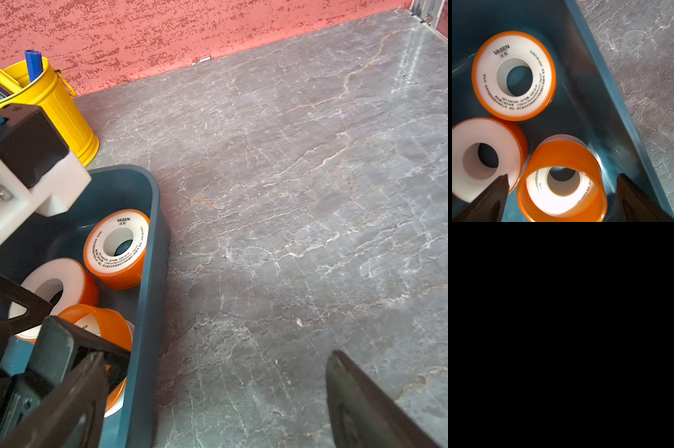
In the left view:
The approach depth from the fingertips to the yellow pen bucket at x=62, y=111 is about 30 cm.
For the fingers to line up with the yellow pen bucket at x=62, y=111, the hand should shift 19 cm to the left.
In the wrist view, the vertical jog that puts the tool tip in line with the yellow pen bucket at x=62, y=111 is 4 cm up.
